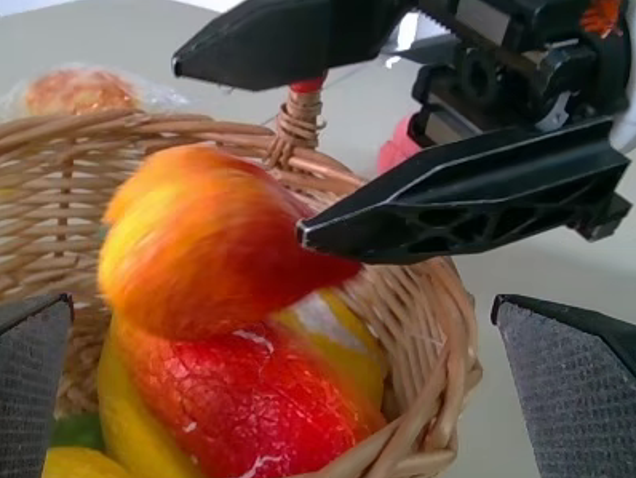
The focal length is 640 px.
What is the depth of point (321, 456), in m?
0.163
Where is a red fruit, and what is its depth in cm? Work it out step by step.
Position in the image: (253, 395)
Edges: (179, 446), (296, 342)
Span in pixels = √((296 - 179)² + (446 - 342)²) = 157 px
Actual span ≈ 4.6 cm
Depth = focal length × actual span / span in pixels = 640 × 4.6 / 157 = 18.8 cm
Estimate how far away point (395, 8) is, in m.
0.181
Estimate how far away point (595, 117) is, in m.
0.139
